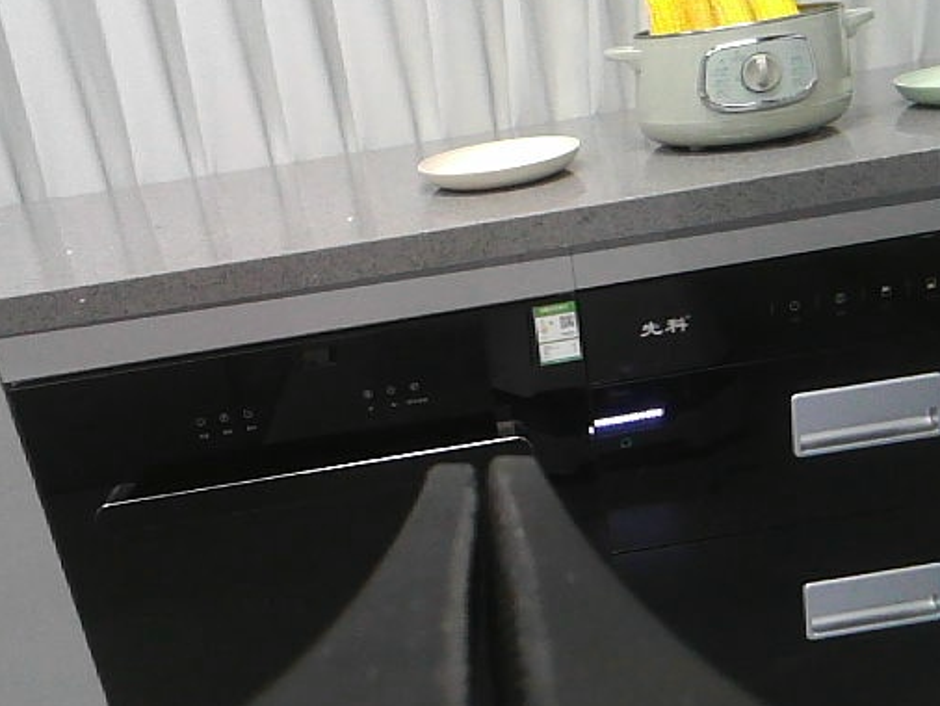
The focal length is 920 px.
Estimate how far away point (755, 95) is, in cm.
99.3
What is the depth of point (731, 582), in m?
1.069
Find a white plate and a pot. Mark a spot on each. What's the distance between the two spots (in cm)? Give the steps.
White plate: at (506, 171), depth ≈ 102.3 cm
Pot: at (757, 80), depth ≈ 98.5 cm
Gap across the image ≈ 28.0 cm
Depth gap = 102.3 − 98.5 = 3.8 cm
Straight-line distance = √(gap across the image² + depth gap²) = √(28.0² + 3.8²) = 28.3 cm
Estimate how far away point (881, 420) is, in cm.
101.4
